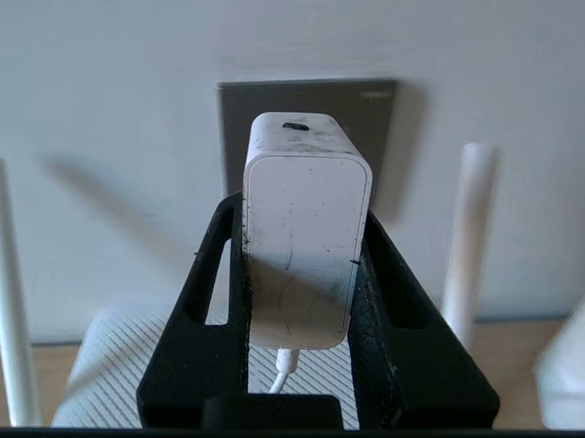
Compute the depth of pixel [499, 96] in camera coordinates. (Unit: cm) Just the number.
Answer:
22.3
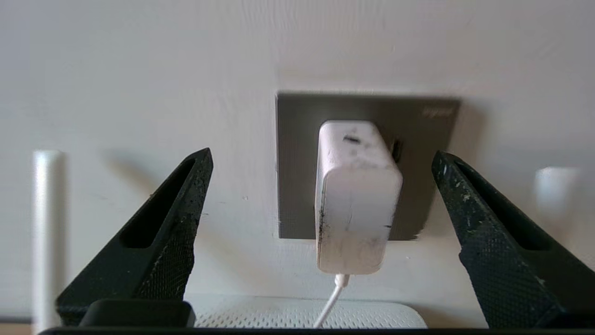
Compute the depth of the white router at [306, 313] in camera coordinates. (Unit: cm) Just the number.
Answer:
22.4
